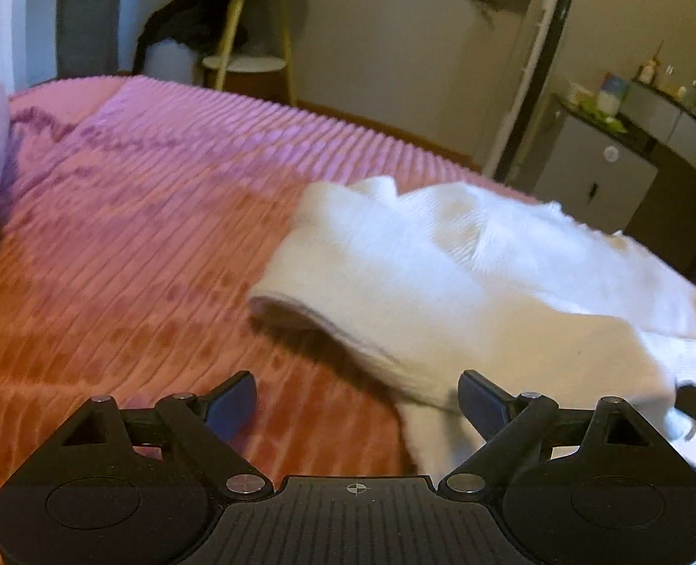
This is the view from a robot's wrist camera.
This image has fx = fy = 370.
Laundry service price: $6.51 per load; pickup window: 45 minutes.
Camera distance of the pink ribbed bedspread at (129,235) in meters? 0.220
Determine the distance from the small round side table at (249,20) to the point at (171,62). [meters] 0.442
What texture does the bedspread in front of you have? Ribbed, with raised parallel lines
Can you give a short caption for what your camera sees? A white garment lies on a ribbed bedspread in front of a black gripper.
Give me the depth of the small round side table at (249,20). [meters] 1.474
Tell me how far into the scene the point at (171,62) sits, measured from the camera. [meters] 1.369
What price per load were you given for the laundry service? $6.51 per load
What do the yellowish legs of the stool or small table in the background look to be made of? Wood
